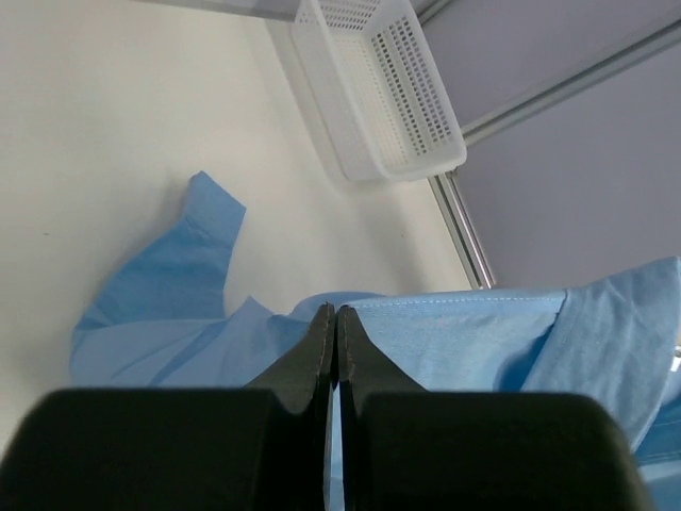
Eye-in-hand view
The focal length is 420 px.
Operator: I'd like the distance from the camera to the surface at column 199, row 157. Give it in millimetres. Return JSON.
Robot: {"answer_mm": 538}
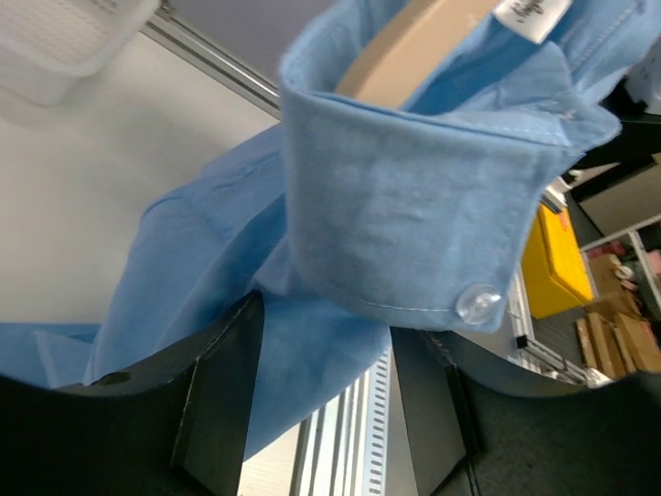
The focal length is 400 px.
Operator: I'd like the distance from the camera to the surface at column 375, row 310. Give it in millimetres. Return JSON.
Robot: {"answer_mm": 109}
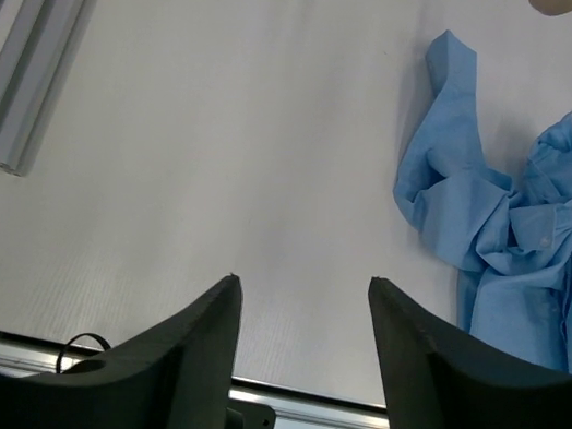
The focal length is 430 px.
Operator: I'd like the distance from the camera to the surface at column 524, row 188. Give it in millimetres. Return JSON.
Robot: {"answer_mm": 494}
